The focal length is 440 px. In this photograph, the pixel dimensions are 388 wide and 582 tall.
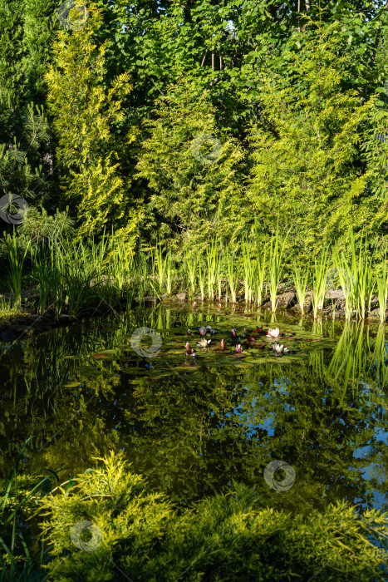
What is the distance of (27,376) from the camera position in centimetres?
301

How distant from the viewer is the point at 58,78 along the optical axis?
7746 millimetres

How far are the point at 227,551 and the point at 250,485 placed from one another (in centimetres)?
62

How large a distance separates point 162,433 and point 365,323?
12.3 ft

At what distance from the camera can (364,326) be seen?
16.2ft

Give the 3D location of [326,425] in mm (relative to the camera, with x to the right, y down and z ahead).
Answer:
(672, 678, 2242)

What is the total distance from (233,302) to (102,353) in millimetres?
3225

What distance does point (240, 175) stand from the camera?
858 cm

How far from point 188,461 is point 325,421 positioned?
0.82 metres

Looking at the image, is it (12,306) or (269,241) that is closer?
(12,306)

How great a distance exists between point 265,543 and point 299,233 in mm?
5763

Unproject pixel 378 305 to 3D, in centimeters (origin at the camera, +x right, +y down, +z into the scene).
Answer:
(249, 20, 599)

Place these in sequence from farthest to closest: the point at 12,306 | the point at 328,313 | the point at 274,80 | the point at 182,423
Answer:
the point at 274,80
the point at 328,313
the point at 12,306
the point at 182,423

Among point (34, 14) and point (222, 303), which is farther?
point (34, 14)

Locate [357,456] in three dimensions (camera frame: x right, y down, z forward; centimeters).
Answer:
(70, 71, 191)

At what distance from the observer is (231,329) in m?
4.38

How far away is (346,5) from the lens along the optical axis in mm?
6918

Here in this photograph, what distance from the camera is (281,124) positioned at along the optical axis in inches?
258

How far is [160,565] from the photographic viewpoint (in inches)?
41.7

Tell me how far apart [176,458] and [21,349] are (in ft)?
7.78

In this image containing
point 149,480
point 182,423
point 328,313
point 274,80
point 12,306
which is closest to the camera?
point 149,480

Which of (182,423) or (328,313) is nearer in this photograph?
(182,423)

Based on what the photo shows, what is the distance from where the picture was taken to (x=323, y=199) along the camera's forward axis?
6148 millimetres
